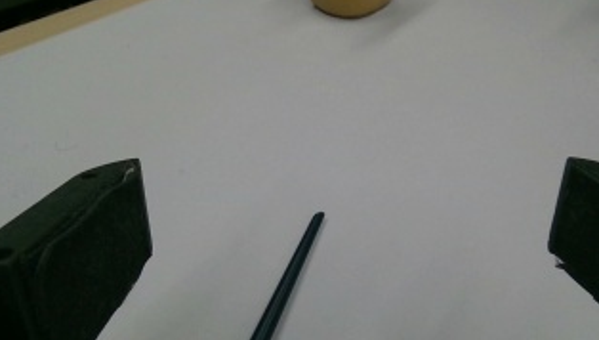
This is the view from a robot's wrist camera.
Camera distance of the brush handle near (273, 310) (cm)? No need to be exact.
17 centimeters

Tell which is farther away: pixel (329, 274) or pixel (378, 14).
pixel (378, 14)

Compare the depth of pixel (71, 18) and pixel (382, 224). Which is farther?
pixel (71, 18)

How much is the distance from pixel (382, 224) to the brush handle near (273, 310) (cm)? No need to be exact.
7 centimeters

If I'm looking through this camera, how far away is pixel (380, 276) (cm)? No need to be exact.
18 centimeters

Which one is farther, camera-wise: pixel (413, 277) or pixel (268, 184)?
pixel (268, 184)

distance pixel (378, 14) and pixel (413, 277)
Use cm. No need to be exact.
27 centimeters

